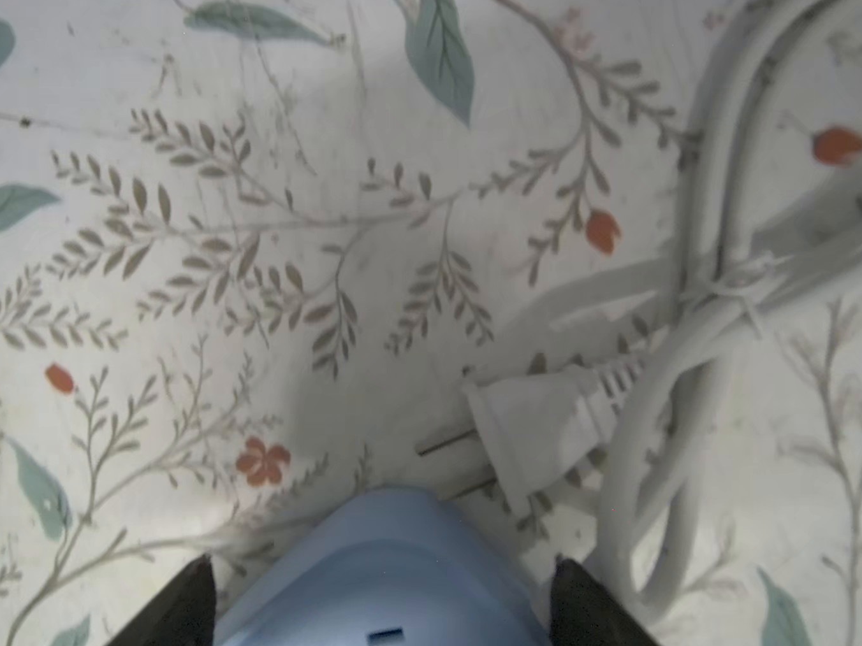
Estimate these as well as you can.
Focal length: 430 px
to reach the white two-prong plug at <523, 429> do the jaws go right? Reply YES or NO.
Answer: YES
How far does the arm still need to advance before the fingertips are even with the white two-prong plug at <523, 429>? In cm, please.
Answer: about 3.0 centimetres
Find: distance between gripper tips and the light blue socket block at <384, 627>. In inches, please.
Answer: about 0.3 inches
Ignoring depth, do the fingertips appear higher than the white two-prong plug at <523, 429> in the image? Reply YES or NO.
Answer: NO
